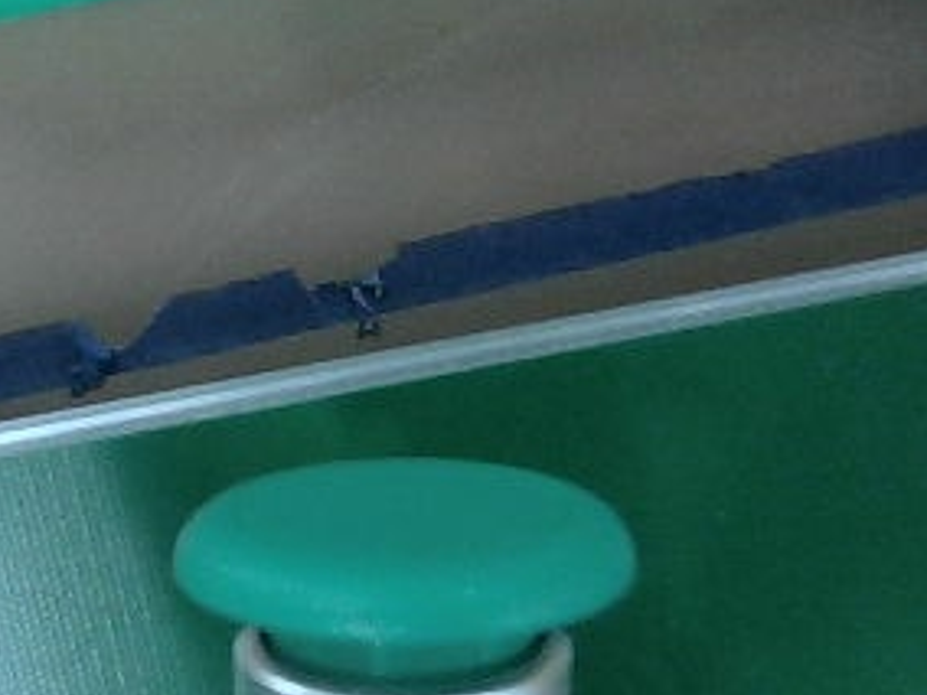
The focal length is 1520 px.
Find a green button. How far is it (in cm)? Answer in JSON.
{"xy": [386, 572], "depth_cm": 13.4}
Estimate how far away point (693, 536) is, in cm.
17.4
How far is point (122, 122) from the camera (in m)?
0.230
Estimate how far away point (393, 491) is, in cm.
15.3
